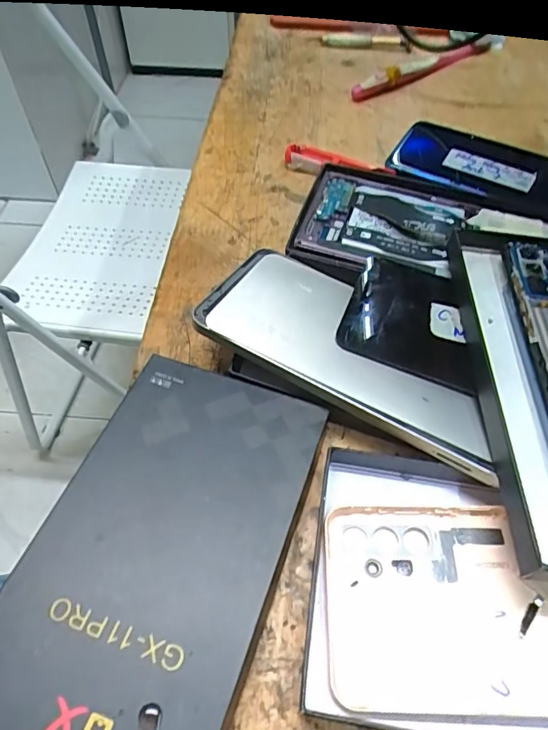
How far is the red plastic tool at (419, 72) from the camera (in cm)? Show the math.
Edge pixels: (351, 97), (478, 42)
Actual span parallel to the image plane ≈ 11.7 cm
Span in the image = √((478 − 351)² + (97 − 42)²) = 138 px
Focal length ≈ 510 px
Distance = focal length × actual span ÷ span in the image = 510 × 11.7 ÷ 138 = 43.2 cm
